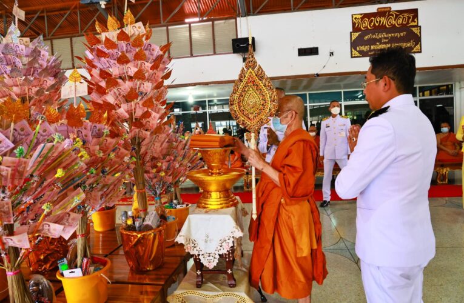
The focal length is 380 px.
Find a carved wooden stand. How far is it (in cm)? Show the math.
Pixel: (225, 272)
Opposite edges: (196, 272), (233, 265)
Span in the image = √((233 − 196)² + (272 − 265)²) = 38 px
Actual span ≈ 24.5 cm
Depth = focal length × actual span ÷ span in the image = 380 × 24.5 ÷ 38 = 245.0 cm
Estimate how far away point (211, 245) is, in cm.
245.3
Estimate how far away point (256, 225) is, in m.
2.794
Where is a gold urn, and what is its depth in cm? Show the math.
Pixel: (216, 179)
Opposite edges: (215, 148), (217, 208)
Span in the image = √((217 − 215)² + (208 − 148)²) = 60 px
Actual span ≈ 40.0 cm
Depth = focal length × actual span ÷ span in the image = 380 × 40.0 ÷ 60 = 253.3 cm
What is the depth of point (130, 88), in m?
2.351
